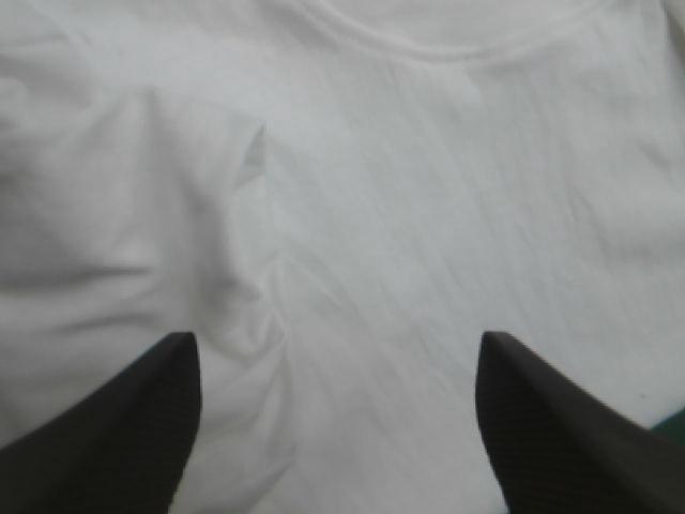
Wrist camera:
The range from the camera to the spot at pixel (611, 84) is 208 millimetres.
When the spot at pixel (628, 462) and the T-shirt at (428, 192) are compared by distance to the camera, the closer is the spot at pixel (628, 462).
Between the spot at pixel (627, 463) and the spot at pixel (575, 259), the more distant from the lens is the spot at pixel (575, 259).
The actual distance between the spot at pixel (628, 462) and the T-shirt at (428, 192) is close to 126 millimetres.
